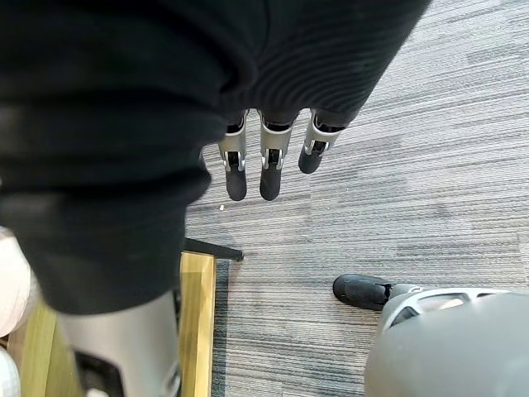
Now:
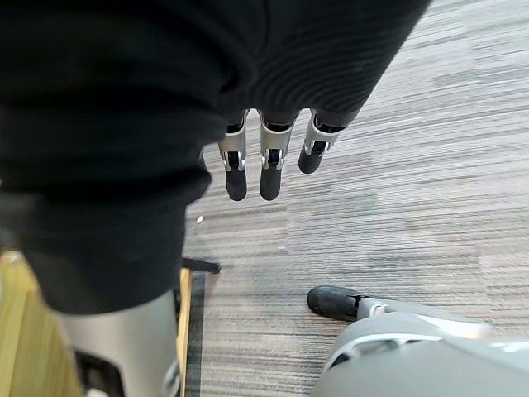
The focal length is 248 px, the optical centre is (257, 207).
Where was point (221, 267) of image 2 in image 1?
[245, 254]
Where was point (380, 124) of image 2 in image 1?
[410, 105]
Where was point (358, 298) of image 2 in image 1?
[388, 286]
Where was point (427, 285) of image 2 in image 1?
[462, 275]
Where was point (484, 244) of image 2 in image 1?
[524, 230]
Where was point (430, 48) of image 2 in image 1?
[464, 22]
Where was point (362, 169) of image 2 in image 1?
[391, 153]
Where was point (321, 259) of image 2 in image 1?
[348, 247]
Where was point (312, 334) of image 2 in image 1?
[338, 322]
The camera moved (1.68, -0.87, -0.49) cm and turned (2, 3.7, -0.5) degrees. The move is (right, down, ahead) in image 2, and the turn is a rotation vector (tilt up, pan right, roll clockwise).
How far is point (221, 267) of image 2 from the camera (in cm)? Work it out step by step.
Same point in image 1: (245, 254)
Lens distortion: small
Corrected for the turn = (245, 254) rotated by (-2, -3.7, 0.5) degrees = (228, 263)
Disparity in x = 228 − 221 = 7 px, too small to triangulate
Depth ≈ 62.6 cm
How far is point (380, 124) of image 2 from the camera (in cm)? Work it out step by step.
Same point in image 1: (410, 105)
Lens distortion: small
Corrected for the turn = (410, 105) rotated by (-2, -3.7, 0.5) degrees = (388, 120)
Disparity in x = 388 − 380 = 8 px, too small to triangulate
Depth ≈ 59.2 cm
